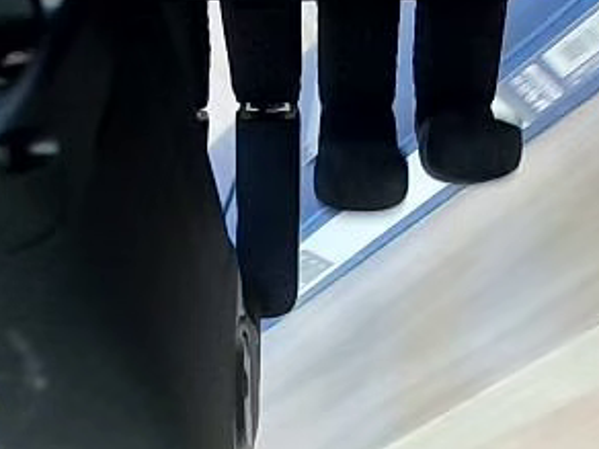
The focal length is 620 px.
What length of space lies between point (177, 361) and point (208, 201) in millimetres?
18

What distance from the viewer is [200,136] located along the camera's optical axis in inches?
2.78

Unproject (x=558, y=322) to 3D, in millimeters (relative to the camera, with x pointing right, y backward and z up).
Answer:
(53, -126, -20)

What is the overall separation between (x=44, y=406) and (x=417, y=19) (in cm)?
10.2

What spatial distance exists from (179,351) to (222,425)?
0.064 ft

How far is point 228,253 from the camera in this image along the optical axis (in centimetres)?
8.4

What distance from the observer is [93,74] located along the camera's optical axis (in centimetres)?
5.0

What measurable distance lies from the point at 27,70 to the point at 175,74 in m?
0.018

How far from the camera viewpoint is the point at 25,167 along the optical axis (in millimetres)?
47

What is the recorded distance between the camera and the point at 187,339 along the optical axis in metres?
0.069

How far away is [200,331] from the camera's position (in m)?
0.071

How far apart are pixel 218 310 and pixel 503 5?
83mm

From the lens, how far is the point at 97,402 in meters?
0.064

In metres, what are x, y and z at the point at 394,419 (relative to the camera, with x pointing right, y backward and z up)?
(0.022, -0.148, -0.045)

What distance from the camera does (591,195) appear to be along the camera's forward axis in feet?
0.477

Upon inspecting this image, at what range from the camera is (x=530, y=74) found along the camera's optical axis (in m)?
0.187

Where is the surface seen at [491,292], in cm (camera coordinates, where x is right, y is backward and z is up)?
(4.7, -15.2, -1.6)
